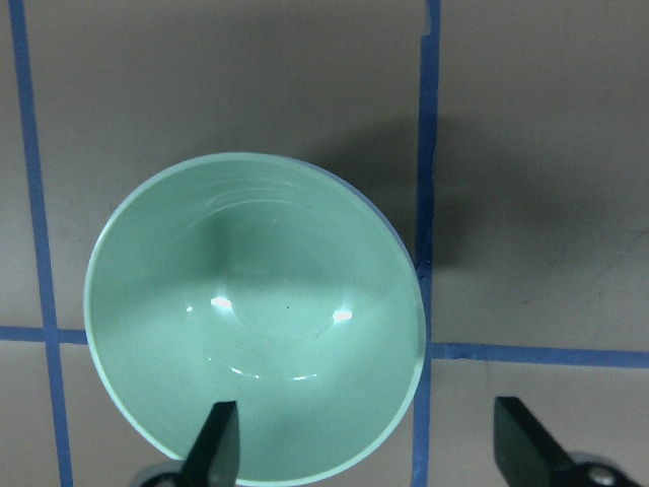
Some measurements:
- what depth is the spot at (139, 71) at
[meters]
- Looks like 0.266 m.
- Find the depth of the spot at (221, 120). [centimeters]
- Close to 26.6 cm.
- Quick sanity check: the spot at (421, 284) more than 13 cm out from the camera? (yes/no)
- yes
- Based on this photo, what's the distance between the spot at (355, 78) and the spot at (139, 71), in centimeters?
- It comes to 12.2 cm.
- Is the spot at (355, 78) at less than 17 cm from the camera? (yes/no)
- no
